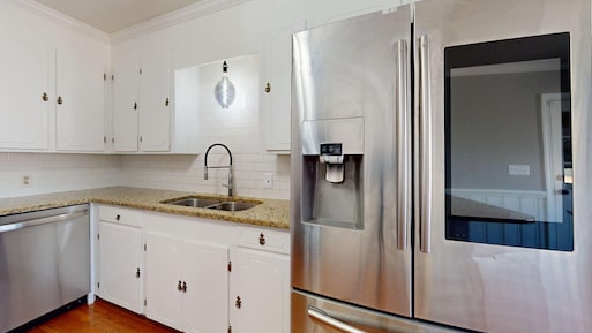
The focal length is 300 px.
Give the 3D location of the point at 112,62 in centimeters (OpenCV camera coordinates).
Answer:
(-182, -103, 280)

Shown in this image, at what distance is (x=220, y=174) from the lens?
2570mm

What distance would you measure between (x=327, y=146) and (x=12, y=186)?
2692 mm

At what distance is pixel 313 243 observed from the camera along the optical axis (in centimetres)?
121

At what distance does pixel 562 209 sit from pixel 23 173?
339 centimetres

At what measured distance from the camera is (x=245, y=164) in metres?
2.47

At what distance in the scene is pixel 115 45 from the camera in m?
2.76

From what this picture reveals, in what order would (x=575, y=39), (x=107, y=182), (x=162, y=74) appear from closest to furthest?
(x=575, y=39)
(x=162, y=74)
(x=107, y=182)

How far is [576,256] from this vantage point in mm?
889

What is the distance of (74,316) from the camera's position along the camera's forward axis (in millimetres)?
2173

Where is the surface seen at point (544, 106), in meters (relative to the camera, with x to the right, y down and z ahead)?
(0.72, -0.18, 0.91)

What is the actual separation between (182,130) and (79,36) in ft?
4.22

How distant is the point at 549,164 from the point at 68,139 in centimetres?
314

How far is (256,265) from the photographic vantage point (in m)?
1.66

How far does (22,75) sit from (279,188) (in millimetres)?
2138

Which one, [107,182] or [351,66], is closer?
[351,66]

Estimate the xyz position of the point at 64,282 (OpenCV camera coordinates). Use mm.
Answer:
(-1735, 868, 2139)

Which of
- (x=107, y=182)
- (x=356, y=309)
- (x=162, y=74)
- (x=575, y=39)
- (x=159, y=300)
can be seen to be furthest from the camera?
(x=107, y=182)

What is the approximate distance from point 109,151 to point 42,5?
1294 mm

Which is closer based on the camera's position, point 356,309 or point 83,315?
point 356,309

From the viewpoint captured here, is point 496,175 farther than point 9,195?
No

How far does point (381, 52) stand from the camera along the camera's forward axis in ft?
3.51

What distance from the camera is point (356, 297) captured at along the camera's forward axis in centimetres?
114
